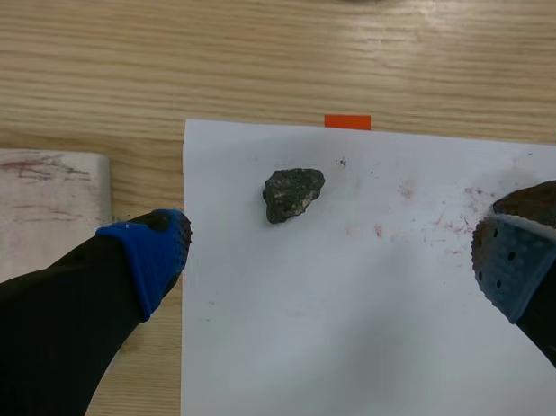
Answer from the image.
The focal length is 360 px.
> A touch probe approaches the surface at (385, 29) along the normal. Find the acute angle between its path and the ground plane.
90 degrees
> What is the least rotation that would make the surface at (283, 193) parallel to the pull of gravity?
83 degrees
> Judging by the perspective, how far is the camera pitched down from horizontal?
81 degrees
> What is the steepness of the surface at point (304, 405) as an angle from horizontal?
1 degree
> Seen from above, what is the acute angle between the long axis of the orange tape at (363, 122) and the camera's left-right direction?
3 degrees
